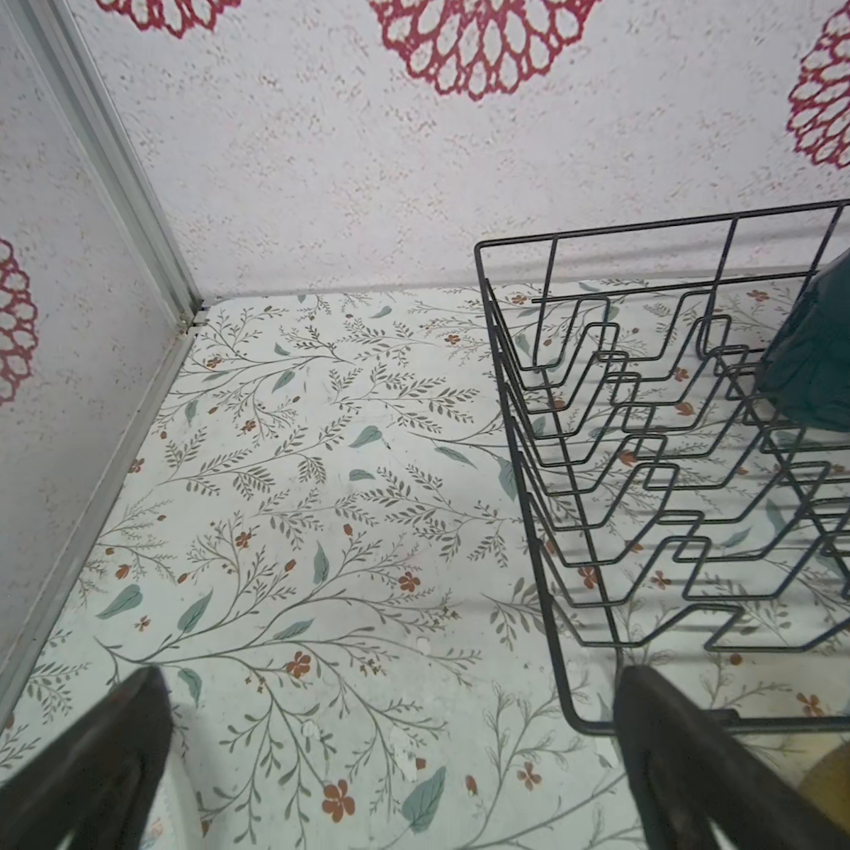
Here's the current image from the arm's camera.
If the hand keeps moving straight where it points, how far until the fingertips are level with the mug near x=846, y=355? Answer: ~9.3 in
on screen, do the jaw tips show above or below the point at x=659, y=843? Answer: Above
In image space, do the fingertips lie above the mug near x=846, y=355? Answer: No
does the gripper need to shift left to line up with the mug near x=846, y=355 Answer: No
